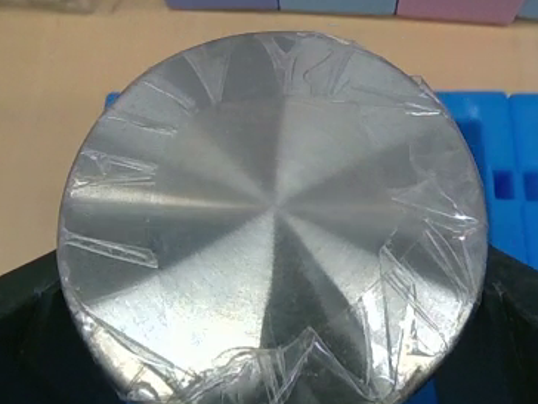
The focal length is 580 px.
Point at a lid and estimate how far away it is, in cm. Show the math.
Pixel: (271, 247)
Opposite edges: (59, 238), (485, 238)
Span in pixels = 485 - 59 = 426 px
Physical span ≈ 6.4 cm
Distance from the camera = focal length × physical span / span in pixels = 580 × 6.4 / 426 = 8.7 cm
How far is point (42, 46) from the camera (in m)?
0.35
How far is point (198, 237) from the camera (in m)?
0.09
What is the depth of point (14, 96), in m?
0.34
